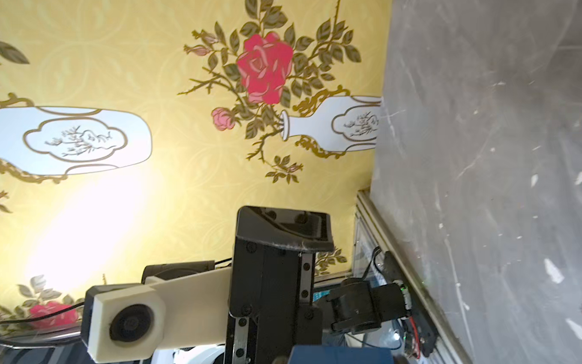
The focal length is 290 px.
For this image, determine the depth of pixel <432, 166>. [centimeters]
40.5 centimeters.
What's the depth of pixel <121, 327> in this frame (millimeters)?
147 millimeters.
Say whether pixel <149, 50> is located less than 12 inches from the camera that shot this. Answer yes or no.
No.
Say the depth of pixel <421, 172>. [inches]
17.1 inches.
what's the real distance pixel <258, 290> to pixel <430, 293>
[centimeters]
36.7 centimeters.
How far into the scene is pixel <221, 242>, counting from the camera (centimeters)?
83.4 centimeters.
